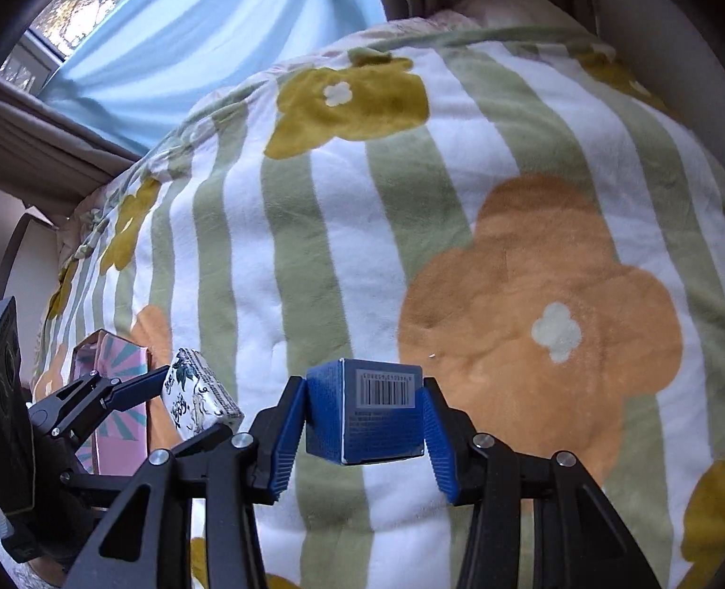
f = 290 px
Input: What is the distance between the camera and pixel <134, 222> (inches)?
Output: about 20.0in
Input: Using depth, how far is the pink box at <117, 363> from the blue box at <370, 419> (inches)?
Output: about 16.8in
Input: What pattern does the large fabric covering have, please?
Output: Green and white stripes with large flowers
Input: For this image, determine the depth of the blue box at <370, 419>. (Unit: inches)
Output: about 3.8in
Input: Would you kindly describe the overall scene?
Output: A black gripper holds a small blue box above a bed-like surface covered with a striped, floral fabric. To the left, another black gripper is near a white patterned item and a pink box. Light blue fabric hangs at the top left, beside a bit of window.
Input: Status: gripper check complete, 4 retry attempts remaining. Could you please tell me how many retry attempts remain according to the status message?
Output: 4 retry attempts
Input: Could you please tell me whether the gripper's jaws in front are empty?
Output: No, they are holding a small box.
